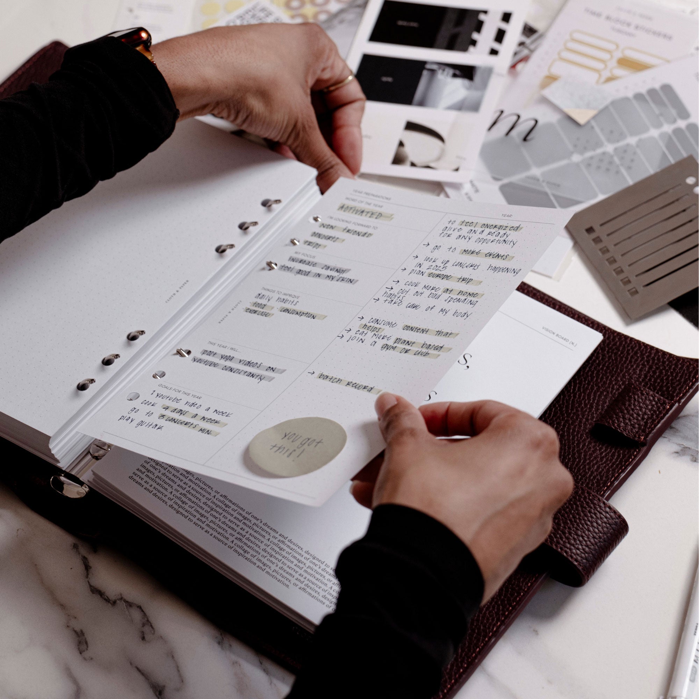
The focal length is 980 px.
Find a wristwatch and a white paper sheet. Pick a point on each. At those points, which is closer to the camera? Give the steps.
Wristwatch: at (136, 40), depth ≈ 56.7 cm
White paper sheet: at (321, 532), depth ≈ 50.2 cm
Comparison: 50.2 < 56.7
Answer: white paper sheet
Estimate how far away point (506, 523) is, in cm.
43.2
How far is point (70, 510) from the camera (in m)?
0.53
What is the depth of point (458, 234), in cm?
53.0
